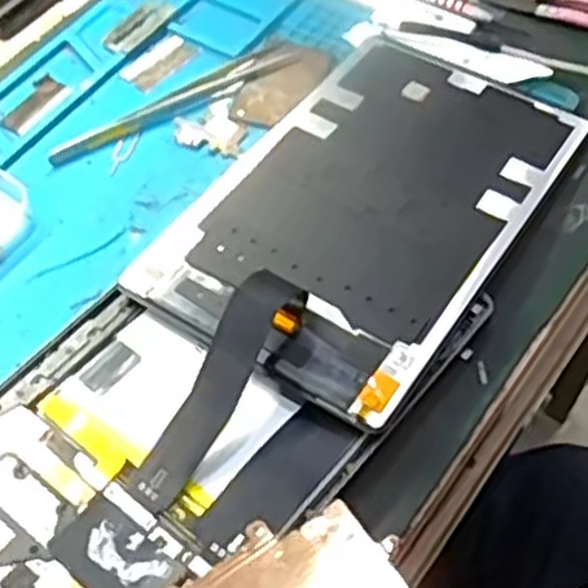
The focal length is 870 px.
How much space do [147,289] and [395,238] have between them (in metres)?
0.11

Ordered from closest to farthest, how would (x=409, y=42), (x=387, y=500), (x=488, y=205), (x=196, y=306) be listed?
(x=387, y=500), (x=196, y=306), (x=488, y=205), (x=409, y=42)

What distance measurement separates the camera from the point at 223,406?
0.32 metres

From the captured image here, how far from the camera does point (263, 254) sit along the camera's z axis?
0.36 m

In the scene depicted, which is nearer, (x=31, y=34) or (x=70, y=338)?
(x=70, y=338)

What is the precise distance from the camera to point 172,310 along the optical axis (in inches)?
13.53

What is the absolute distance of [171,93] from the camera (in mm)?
433

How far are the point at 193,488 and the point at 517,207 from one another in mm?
183

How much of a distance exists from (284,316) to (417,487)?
8.2 cm

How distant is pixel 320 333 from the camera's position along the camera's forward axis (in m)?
0.34

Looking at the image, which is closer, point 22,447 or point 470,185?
point 22,447

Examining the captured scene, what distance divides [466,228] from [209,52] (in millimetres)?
172

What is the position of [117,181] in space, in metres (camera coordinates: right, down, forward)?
(-0.082, -0.052, 0.403)

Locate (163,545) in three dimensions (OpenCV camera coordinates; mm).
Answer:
(-45, 87, 296)

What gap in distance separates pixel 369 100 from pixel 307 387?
165 millimetres

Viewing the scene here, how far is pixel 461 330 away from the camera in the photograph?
0.34 meters

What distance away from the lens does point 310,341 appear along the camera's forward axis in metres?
0.33

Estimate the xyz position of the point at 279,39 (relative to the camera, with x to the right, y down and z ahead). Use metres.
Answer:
(-0.008, -0.132, 0.455)

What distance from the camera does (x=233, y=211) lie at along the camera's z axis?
0.37m

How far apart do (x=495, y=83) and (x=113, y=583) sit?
291mm

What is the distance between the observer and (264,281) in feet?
1.11

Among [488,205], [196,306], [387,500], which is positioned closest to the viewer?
[387,500]

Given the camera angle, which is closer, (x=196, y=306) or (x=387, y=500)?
(x=387, y=500)
